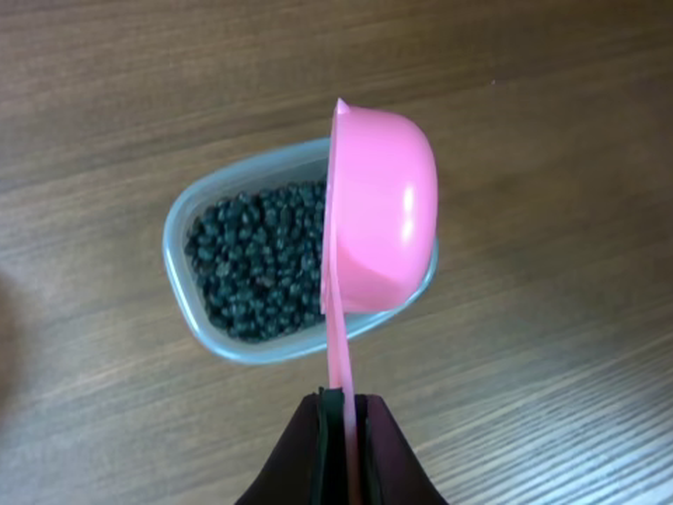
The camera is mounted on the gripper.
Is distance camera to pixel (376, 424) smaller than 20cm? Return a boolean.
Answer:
true
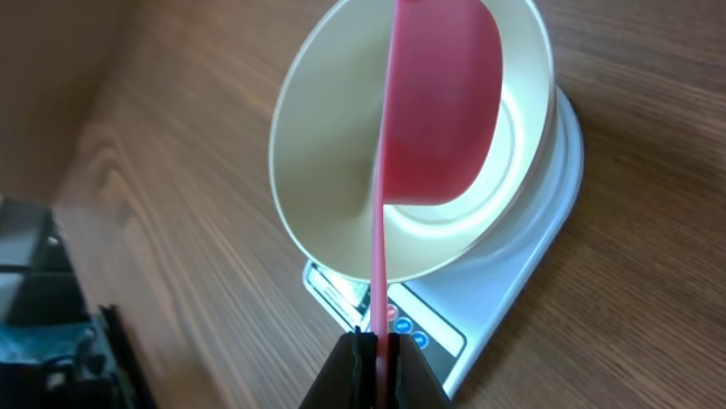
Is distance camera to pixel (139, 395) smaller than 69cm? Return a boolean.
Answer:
true
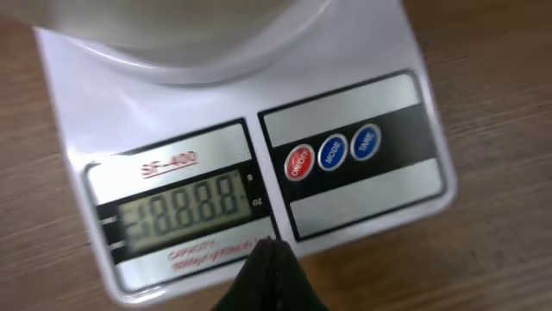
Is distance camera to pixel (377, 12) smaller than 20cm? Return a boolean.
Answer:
true
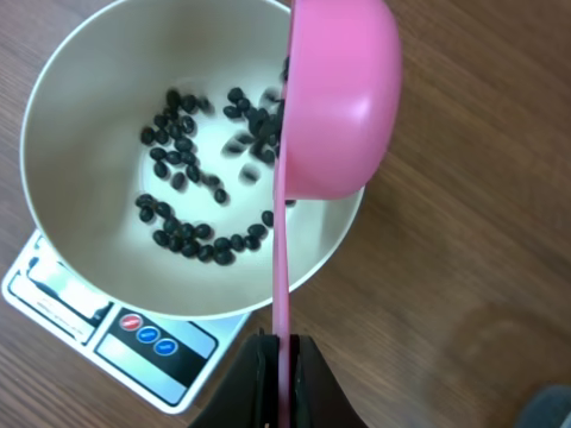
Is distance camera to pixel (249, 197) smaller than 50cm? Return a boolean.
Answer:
true
